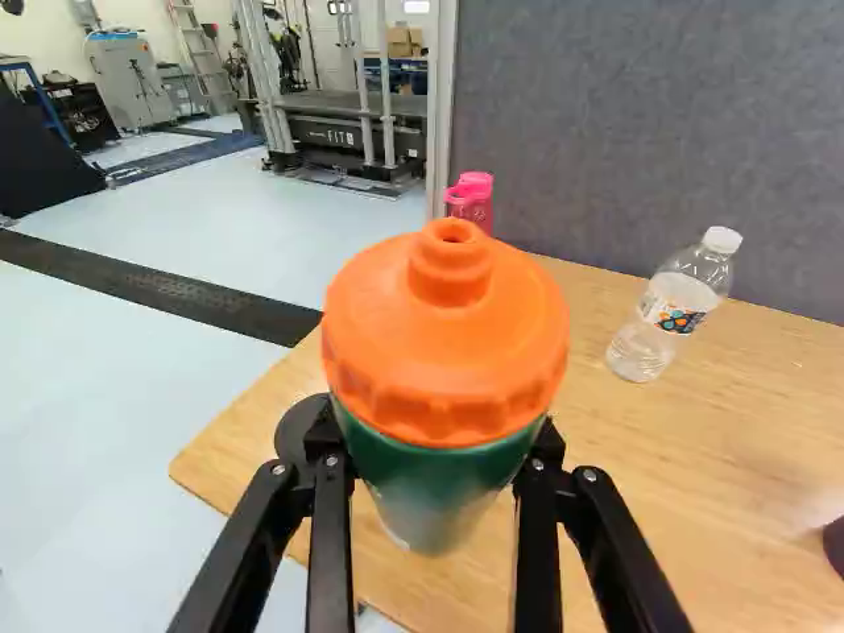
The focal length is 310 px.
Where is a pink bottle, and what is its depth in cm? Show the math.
Position in the image: (467, 198)
Edge pixels: (446, 203), (491, 203)
Size in pixels = 491 − 446 = 45 px
Physical size ≈ 6.9 cm
Distance = focal length × physical size ÷ size in pixels = 310 × 6.9 ÷ 45 = 47.5 cm
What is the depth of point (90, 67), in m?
3.678
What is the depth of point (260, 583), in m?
0.096
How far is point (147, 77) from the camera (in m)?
4.120
